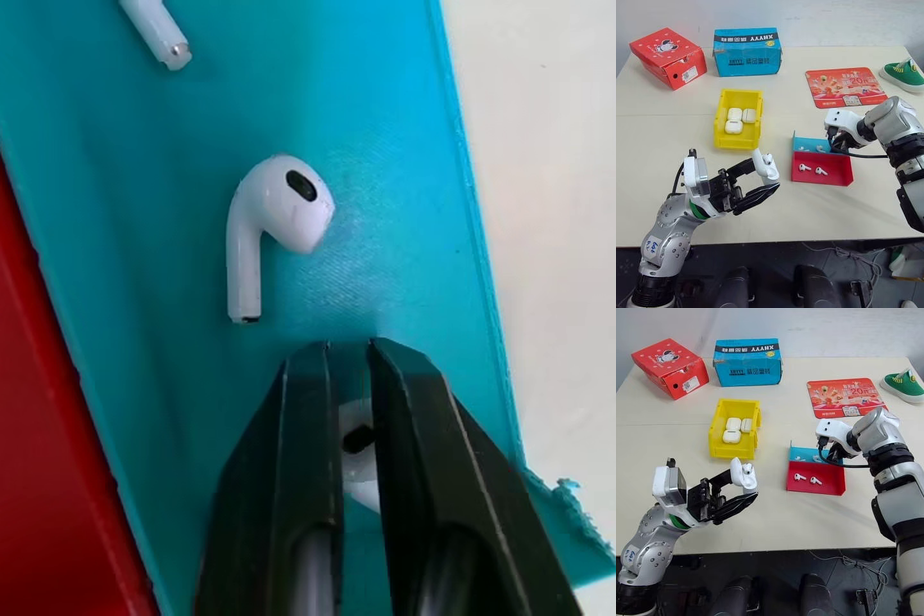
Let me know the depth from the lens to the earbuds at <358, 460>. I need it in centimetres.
9.2 cm
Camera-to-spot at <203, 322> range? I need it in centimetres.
9.6 cm
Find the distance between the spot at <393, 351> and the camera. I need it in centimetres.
8.9 cm
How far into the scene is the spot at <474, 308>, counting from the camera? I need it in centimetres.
10.7 cm
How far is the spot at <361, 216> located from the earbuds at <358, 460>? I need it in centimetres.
4.6 cm
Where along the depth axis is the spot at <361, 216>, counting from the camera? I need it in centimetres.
9.8 cm
